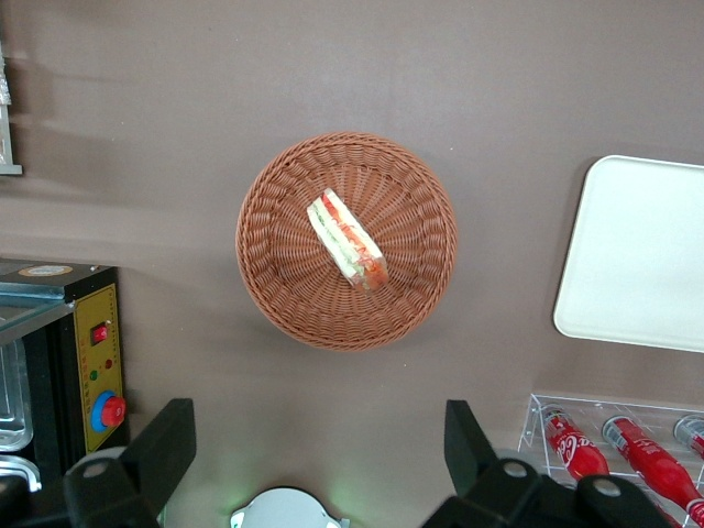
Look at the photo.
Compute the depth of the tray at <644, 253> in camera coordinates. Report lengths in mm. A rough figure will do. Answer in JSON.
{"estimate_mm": 611}

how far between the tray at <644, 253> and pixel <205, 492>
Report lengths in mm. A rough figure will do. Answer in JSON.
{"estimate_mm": 796}

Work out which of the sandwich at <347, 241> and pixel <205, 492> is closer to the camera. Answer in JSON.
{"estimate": "sandwich at <347, 241>"}

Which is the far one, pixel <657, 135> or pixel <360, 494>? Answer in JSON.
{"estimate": "pixel <360, 494>"}

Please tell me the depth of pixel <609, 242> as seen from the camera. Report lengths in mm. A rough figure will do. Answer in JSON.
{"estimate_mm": 608}

